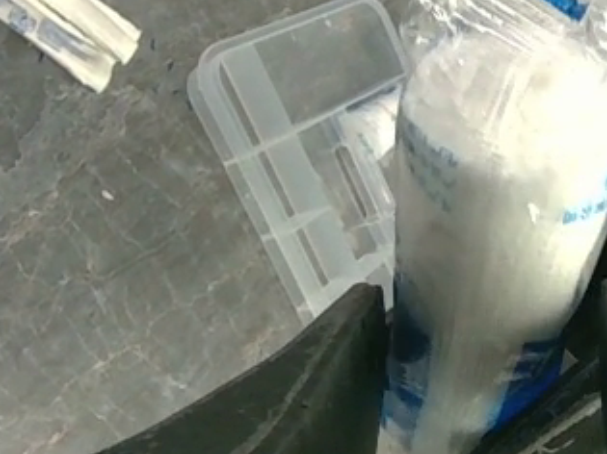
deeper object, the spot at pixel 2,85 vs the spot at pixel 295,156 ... the spot at pixel 295,156
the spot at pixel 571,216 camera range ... 11 centimetres
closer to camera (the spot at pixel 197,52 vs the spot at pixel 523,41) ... the spot at pixel 523,41
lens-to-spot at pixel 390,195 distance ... 50 centimetres
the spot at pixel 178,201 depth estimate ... 44 centimetres
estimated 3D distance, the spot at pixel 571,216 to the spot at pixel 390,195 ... 40 centimetres
